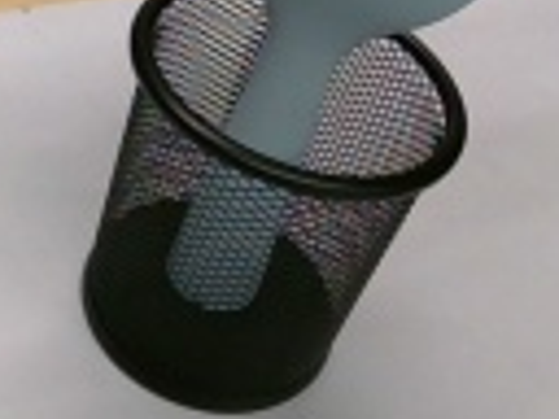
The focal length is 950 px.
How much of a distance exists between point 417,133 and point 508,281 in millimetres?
120

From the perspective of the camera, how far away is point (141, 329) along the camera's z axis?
0.882 ft

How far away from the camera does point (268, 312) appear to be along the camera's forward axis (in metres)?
0.26

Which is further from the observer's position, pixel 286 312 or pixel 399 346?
pixel 399 346

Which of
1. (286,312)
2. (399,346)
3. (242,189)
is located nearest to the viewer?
(242,189)

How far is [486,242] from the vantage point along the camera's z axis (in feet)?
1.24

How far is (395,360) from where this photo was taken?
1.050 feet

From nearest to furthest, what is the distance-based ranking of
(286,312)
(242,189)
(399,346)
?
(242,189) → (286,312) → (399,346)

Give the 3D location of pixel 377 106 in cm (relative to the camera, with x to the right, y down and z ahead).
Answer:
(2.8, -3.0, 28.1)

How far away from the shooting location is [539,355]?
0.34 meters

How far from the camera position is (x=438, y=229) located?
1.226ft

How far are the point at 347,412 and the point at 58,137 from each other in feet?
0.47

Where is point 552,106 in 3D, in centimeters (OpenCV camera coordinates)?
(12.9, -4.9, 46.3)

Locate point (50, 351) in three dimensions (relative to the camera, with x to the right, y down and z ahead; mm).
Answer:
(-69, 42, 279)

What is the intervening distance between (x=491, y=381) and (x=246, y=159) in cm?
15.3

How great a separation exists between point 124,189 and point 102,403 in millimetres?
65

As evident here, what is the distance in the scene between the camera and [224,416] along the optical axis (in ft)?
0.93

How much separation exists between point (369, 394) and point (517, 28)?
27.3 cm

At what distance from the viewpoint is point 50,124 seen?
347 mm

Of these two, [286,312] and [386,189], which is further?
[286,312]

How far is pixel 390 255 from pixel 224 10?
0.409 feet

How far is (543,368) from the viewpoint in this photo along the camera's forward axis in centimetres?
33.9
